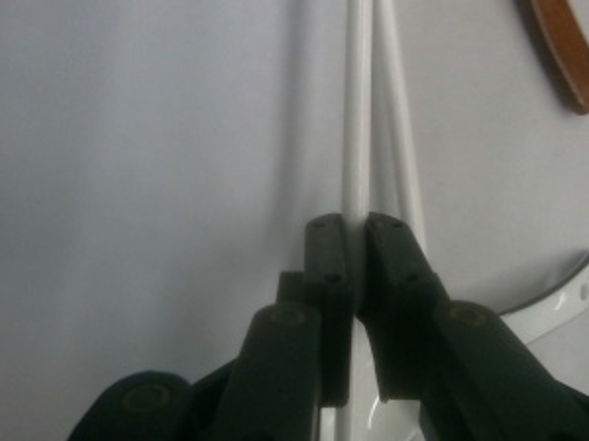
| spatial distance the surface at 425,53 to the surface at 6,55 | 0.110 m |
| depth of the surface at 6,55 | 0.101 m |
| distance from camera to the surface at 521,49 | 0.136 m |
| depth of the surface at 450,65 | 0.130 m |
